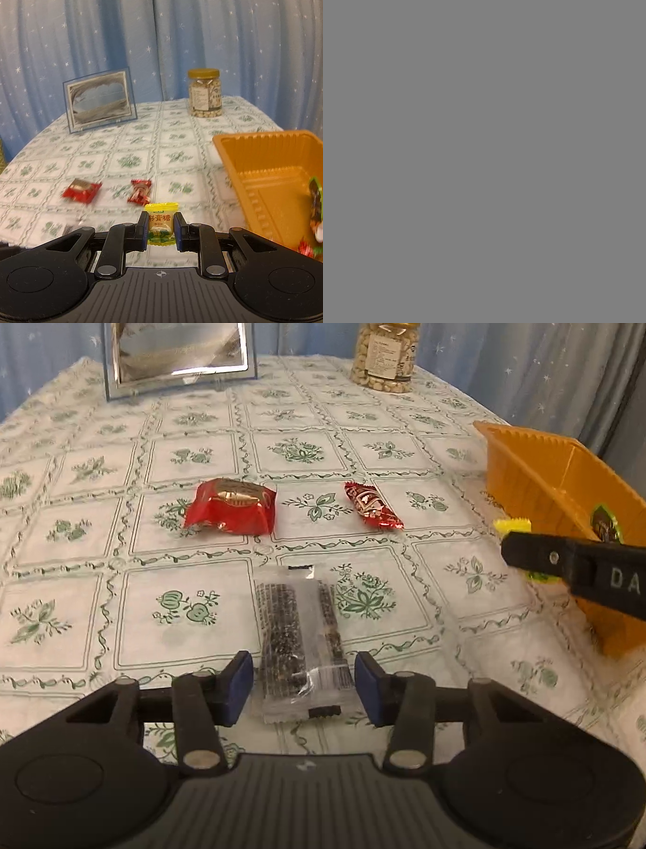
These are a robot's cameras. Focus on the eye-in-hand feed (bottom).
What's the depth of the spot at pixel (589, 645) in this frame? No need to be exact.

215mm

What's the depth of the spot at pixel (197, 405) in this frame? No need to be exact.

380mm

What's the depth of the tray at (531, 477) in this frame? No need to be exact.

242mm

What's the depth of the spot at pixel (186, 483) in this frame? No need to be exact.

275mm

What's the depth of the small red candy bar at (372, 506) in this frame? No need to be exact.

259mm

